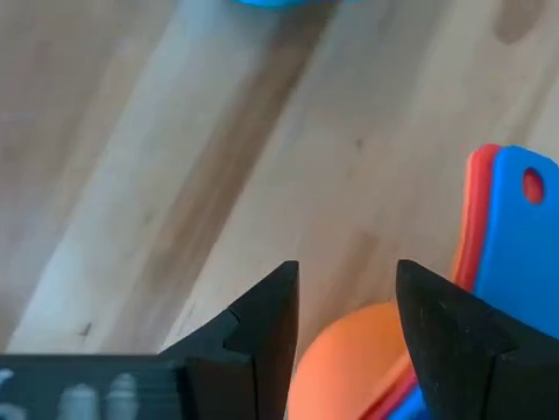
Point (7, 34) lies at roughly one hundred fourteen millimetres from the camera.
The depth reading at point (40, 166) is one hundred twenty-two millimetres.
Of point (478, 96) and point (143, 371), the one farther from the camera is point (478, 96).
